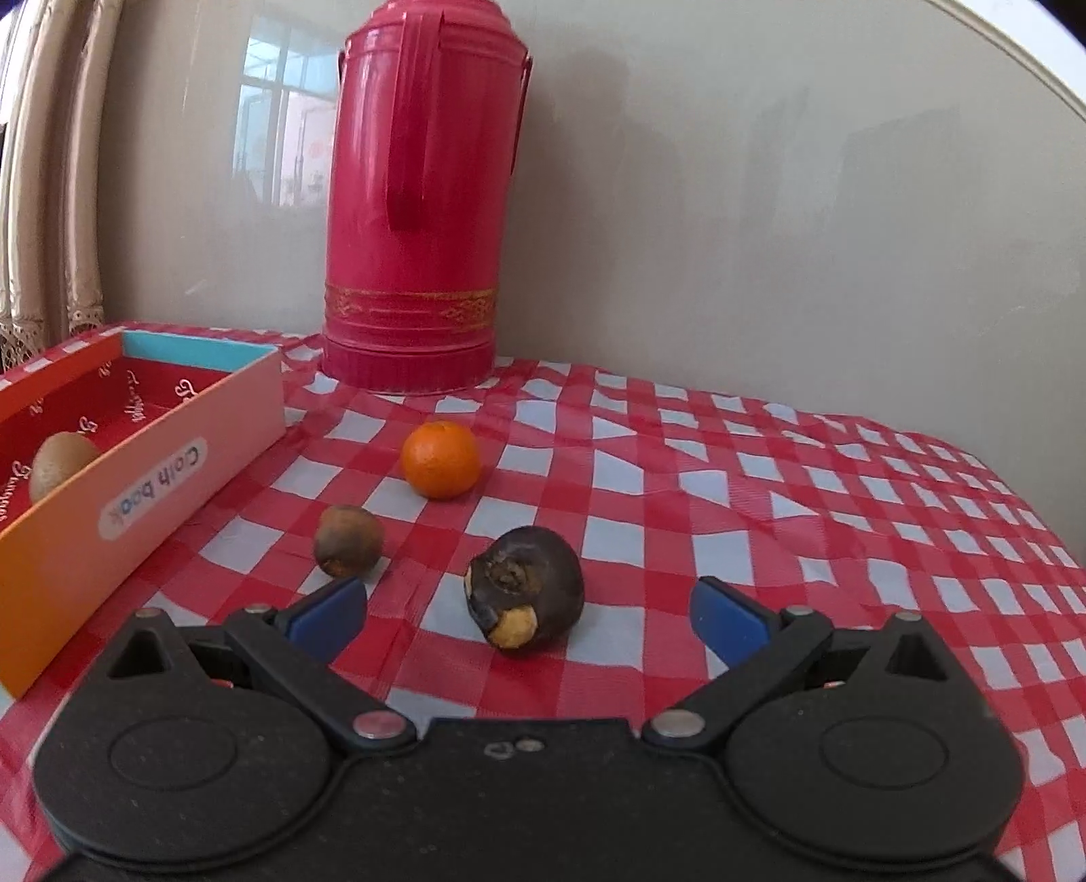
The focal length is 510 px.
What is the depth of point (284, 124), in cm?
41.1
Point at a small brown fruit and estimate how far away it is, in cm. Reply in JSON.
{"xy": [348, 540], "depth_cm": 18.3}
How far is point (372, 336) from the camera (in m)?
0.35
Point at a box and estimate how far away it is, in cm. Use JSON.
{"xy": [175, 412], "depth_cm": 18.4}
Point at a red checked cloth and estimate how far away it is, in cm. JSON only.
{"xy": [839, 479], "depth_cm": 32.6}
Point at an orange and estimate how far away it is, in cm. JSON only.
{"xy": [439, 457], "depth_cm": 24.3}
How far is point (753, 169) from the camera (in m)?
0.38
